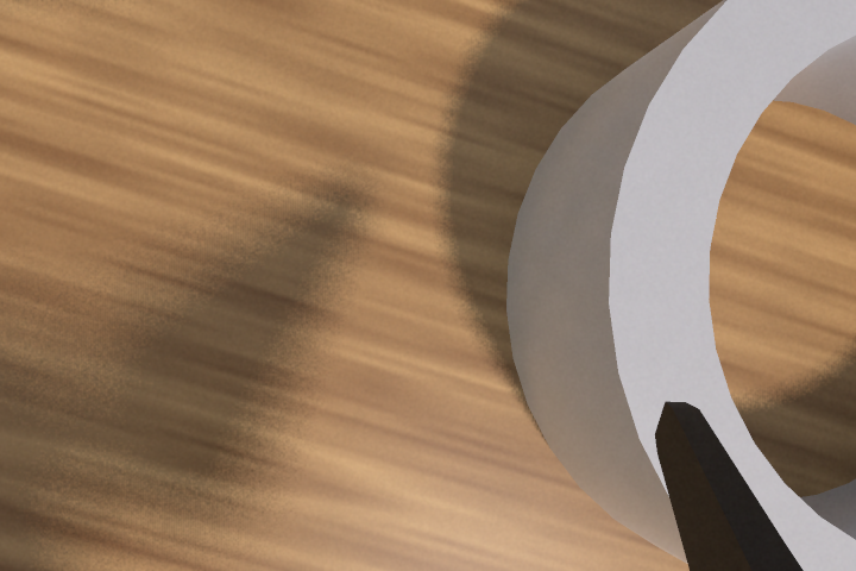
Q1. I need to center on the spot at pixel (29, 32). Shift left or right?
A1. Left.

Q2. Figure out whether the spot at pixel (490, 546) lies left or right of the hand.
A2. Right.

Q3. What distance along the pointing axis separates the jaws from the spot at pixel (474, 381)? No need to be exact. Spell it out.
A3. Two inches.

